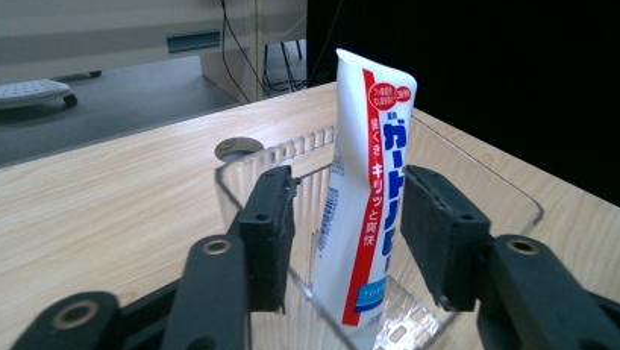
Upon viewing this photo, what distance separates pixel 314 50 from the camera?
47.52 inches

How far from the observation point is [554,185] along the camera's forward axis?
1.081ft

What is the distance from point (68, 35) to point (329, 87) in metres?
0.99

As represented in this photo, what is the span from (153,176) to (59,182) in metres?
0.07

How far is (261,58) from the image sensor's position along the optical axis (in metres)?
1.48

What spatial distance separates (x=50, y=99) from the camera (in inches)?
55.51

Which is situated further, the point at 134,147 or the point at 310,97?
the point at 310,97

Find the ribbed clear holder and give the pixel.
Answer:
[243,170]

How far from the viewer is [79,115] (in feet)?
4.74

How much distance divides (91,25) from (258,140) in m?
1.04

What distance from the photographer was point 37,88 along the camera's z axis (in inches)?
55.08

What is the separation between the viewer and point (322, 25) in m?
1.12

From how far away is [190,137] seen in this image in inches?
13.66

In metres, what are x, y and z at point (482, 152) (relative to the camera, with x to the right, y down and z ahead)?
(0.196, -0.026, 0.370)

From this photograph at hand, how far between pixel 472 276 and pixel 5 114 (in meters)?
1.90

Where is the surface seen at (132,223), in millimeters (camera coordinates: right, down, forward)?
(-134, 37, 249)

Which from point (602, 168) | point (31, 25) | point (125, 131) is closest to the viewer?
point (602, 168)

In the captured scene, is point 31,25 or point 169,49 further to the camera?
point 169,49
